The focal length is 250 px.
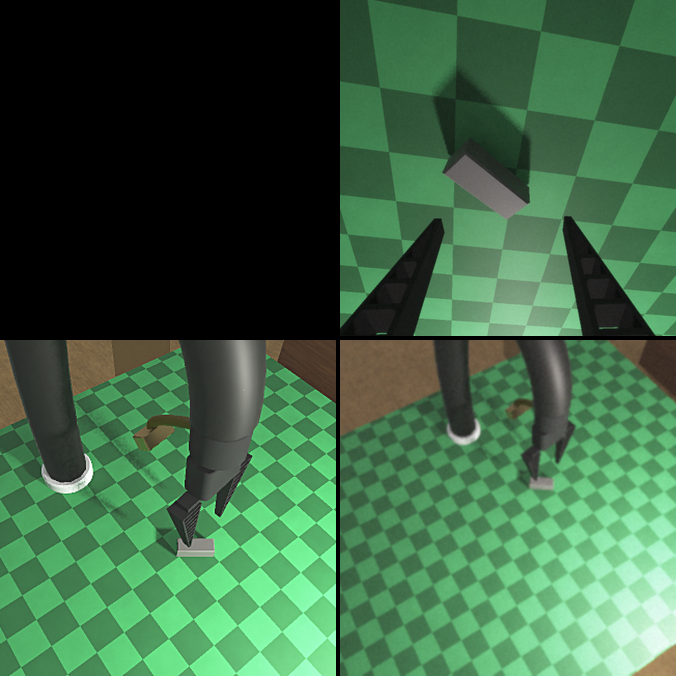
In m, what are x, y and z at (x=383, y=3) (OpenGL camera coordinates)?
(-0.066, 0.087, -0.138)

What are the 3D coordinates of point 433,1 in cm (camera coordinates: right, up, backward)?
(-3.9, 8.8, -13.6)

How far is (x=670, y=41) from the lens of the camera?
0.139 meters

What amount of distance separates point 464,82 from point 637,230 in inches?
7.55

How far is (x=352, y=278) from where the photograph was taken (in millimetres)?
272

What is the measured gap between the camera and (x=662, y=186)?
0.194 m

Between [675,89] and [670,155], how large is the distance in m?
0.050

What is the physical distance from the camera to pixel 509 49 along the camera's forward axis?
0.146 m

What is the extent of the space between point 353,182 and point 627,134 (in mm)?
208

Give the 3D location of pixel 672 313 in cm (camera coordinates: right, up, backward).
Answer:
(20.1, -17.8, -29.7)

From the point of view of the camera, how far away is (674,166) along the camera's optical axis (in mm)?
184

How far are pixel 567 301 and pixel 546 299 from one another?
0.081 ft

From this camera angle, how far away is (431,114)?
0.170m

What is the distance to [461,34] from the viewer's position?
144 mm

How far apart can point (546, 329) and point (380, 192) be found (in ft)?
0.875

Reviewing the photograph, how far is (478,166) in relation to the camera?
0.165 meters

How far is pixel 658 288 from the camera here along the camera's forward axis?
0.881 ft
